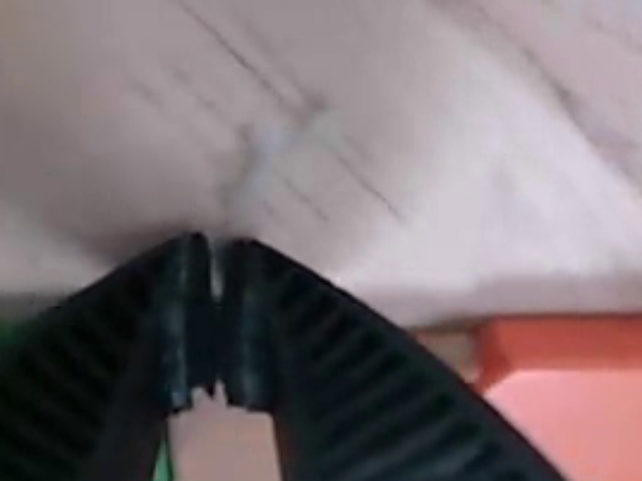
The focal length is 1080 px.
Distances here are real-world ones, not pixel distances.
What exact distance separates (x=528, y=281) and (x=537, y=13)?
3.2 cm

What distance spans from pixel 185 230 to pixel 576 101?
42 mm

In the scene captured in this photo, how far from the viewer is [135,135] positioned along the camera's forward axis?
0.107 m

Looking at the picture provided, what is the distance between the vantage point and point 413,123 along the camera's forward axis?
0.351 ft

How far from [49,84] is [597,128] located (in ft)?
0.178

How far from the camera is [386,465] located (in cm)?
9.1

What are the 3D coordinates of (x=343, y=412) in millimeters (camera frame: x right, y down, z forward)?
(2, 15, 96)

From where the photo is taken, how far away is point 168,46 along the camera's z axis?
0.335ft

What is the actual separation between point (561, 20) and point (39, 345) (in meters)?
0.057

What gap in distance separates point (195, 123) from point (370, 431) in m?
0.035

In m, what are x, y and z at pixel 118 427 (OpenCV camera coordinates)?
(-0.018, 0.016, 0.097)

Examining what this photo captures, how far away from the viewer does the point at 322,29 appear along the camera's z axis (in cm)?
10.1

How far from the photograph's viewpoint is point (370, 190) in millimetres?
111

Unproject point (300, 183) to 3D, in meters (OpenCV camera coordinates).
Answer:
(-0.002, -0.006, 0.111)

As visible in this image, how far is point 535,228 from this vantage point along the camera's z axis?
0.114 m

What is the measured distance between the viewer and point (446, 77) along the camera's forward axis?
10.4 cm

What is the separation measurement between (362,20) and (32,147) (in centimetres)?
3.6

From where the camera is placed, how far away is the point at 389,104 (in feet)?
0.347
